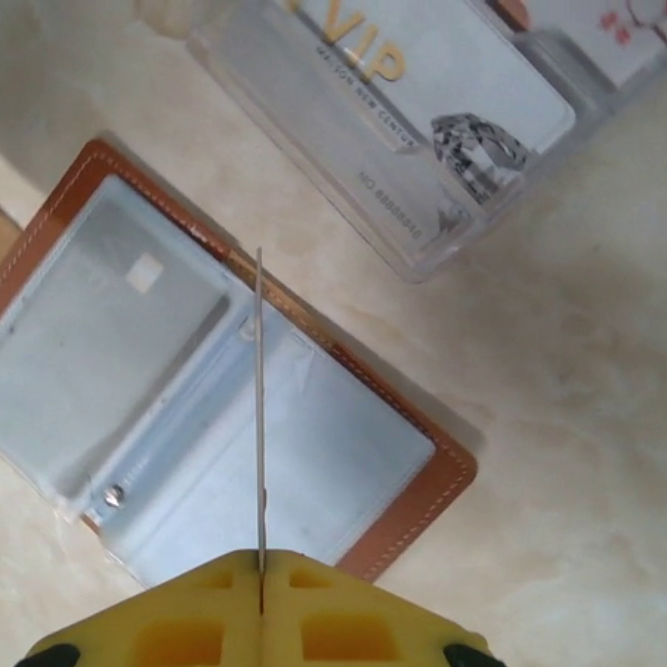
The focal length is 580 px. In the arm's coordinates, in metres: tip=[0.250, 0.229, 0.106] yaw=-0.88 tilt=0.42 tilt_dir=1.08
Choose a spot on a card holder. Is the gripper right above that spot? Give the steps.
Card holder: at (334, 445)
Going straight down, the gripper lands at: (307, 460)
Gap right in the image ~ 0.008 m
Gap up in the image ~ 0.005 m
Image right, in the arm's axes = (cos(yaw), sin(yaw)) = (cos(-0.88), sin(-0.88)) = (0.637, -0.771)
Image up, in the arm's axes = (-sin(yaw), cos(yaw)) = (0.771, 0.637)
Move = gap right * image right + gap up * image up = 0.008 * (0.637, -0.771) + 0.005 * (0.771, 0.637) = (0.009, -0.003) m
Goal = tip + move = (0.250, 0.229) + (0.009, -0.003) = (0.259, 0.226) m
Distance to move = sqrt(0.009**2 + (-0.003)**2) = 0.009 m
Lined up (within 0.02 m)? 0.009 < 0.02, so yes
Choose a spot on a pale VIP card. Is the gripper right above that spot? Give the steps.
Pale VIP card: at (379, 89)
Going straight down, the gripper lands at: (307, 460)
Gap right in the image ~ 0.019 m
Gap up in the image ~ 0.102 m
Image right, in the arm's axes = (cos(yaw), sin(yaw)) = (cos(-0.88), sin(-0.88)) = (0.637, -0.771)
Image up, in the arm's axes = (-sin(yaw), cos(yaw)) = (0.771, 0.637)
Move = gap right * image right + gap up * image up = 0.019 * (0.637, -0.771) + 0.102 * (0.771, 0.637) = (0.091, 0.050) m
Goal = tip + move = (0.250, 0.229) + (0.091, 0.050) = (0.341, 0.279) m
Distance to move = sqrt(0.091**2 + 0.050**2) = 0.104 m
Lined up (within 0.02 m)? 0.104 >= 0.02, so no
